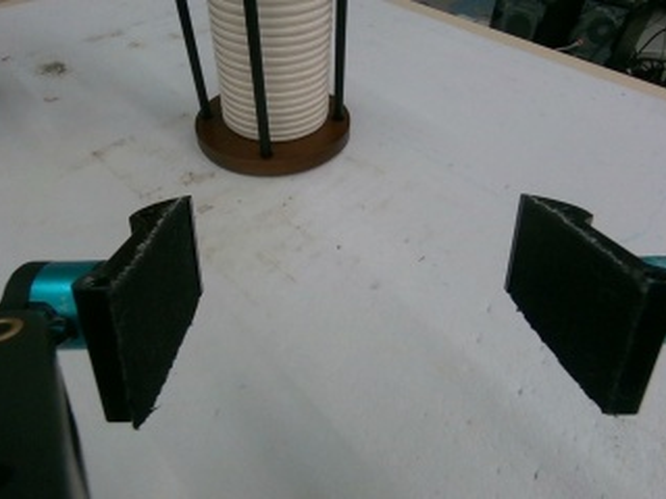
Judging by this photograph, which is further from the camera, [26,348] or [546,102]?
[546,102]

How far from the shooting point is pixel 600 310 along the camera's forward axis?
8.3 cm

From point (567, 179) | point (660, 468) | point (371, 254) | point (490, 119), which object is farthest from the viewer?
point (490, 119)

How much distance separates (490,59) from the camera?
1.340 feet

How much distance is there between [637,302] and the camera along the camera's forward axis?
0.075m

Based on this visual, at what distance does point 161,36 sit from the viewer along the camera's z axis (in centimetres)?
42.8

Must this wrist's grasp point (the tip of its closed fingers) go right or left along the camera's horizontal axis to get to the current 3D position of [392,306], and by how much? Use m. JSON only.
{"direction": "right", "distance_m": 0.023}

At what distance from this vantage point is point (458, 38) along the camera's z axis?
43.8cm

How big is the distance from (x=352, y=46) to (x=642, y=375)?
1.319 feet

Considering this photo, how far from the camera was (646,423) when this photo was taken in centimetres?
18.5

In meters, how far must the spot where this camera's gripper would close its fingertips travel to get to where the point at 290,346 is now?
0.101

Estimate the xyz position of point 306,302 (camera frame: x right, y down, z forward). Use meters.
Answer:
(-0.013, 0.026, 0.220)

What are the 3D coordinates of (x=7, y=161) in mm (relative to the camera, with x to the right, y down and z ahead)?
(-214, -58, 288)

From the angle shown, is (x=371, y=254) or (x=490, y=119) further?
(x=490, y=119)

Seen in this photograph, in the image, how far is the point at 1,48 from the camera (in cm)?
40.1

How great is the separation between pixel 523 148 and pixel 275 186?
0.564 feet

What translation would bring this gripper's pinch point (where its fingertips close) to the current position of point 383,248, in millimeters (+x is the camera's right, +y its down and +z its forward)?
(22, -7, 133)

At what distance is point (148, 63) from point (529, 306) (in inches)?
15.40

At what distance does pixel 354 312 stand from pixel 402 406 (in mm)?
49

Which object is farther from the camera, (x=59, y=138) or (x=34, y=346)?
(x=59, y=138)

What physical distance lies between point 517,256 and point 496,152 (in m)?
0.221

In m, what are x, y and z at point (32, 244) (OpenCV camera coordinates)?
(-0.164, -0.003, 0.239)

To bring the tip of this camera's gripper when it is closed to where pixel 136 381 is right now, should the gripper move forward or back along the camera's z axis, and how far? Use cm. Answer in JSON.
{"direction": "back", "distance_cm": 3.6}

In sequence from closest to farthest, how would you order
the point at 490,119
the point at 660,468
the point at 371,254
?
the point at 660,468
the point at 371,254
the point at 490,119

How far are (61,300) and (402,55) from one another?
39.5cm

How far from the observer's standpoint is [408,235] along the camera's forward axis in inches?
9.96

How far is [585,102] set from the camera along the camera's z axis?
0.358 metres
